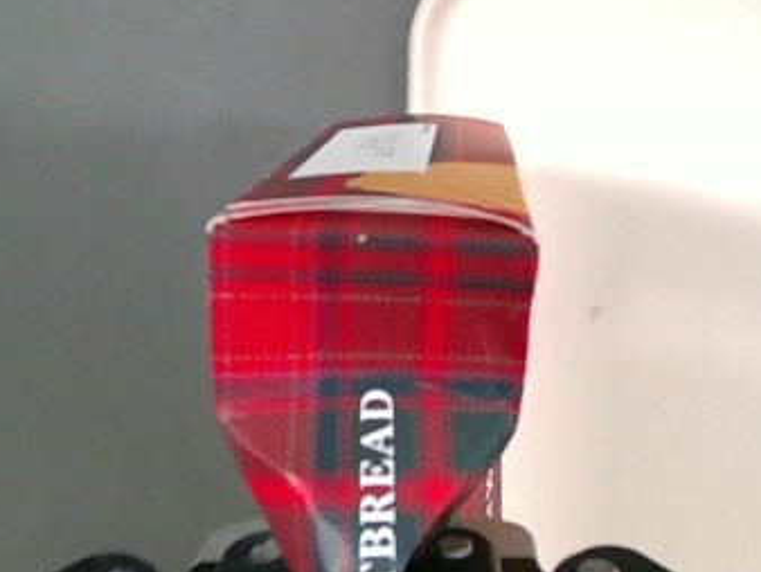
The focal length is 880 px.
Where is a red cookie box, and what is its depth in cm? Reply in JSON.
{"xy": [370, 341], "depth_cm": 10.6}
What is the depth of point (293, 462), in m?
0.105
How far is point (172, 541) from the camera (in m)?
0.350
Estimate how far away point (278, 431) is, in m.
0.105
